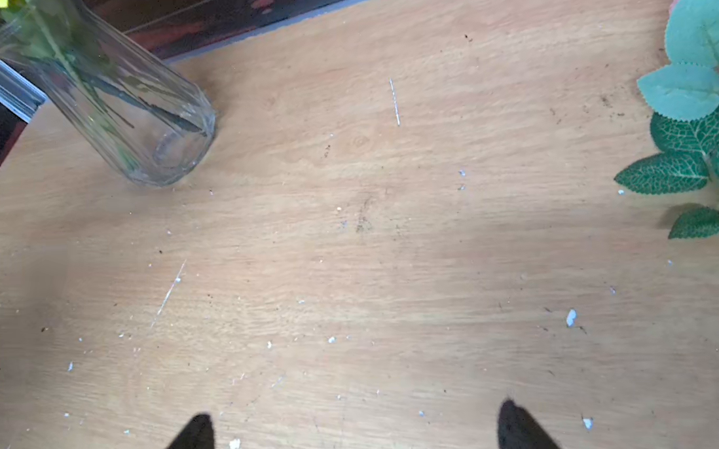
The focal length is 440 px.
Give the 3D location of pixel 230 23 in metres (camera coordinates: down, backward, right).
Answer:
(-0.234, -0.525, -0.161)

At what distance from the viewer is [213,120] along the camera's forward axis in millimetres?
430

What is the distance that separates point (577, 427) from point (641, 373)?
3.7cm

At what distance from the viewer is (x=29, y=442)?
0.349 metres

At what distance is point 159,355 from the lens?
1.100 ft

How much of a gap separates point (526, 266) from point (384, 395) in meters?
0.105

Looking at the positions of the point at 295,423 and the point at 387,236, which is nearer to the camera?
the point at 295,423

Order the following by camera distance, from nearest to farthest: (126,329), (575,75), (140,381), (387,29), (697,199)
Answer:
(697,199) < (575,75) < (140,381) < (126,329) < (387,29)

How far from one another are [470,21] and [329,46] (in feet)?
0.461

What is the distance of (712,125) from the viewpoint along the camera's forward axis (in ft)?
0.774

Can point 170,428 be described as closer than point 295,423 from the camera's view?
No

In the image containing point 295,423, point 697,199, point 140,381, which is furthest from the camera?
point 140,381

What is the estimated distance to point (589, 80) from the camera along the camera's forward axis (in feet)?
0.960

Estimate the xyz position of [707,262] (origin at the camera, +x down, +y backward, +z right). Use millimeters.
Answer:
(16, -221, 169)

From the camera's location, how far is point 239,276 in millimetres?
338

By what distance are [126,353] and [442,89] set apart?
0.317 m

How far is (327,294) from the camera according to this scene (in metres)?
0.300

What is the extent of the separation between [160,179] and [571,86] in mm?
360

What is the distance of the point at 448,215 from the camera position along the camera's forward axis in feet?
0.952

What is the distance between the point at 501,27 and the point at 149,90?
303 mm

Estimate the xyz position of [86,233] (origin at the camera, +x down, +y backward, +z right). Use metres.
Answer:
(0.007, -0.452, -0.285)

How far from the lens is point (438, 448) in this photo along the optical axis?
23.4 centimetres

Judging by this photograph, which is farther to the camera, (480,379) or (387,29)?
(387,29)
